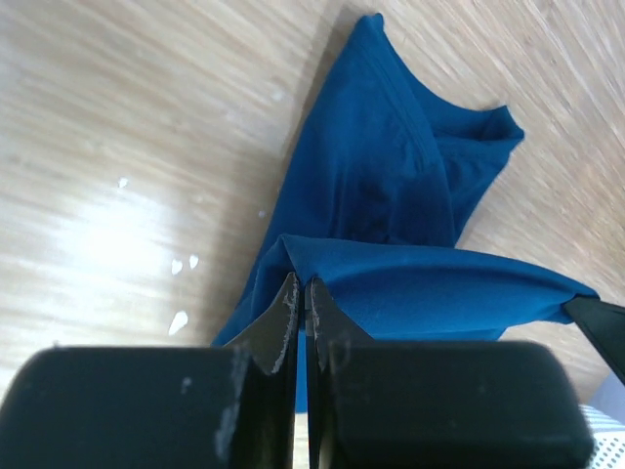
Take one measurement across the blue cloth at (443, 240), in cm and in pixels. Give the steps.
Physical span ≈ 20.8 cm
Edge pixels: (286, 175), (575, 294)
Apparent span = sqrt((575 - 286)^2 + (294 - 175)^2) = 313 px
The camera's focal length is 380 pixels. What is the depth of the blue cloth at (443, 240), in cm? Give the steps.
Distance from the camera = focal length * physical span / apparent span = 380 * 20.8 / 313 = 25.3 cm
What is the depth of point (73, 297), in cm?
21.4
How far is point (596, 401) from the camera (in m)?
0.665
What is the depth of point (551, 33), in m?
0.288
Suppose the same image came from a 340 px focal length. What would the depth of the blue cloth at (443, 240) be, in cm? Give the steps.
Distance from the camera = focal length * physical span / apparent span = 340 * 20.8 / 313 = 22.6 cm
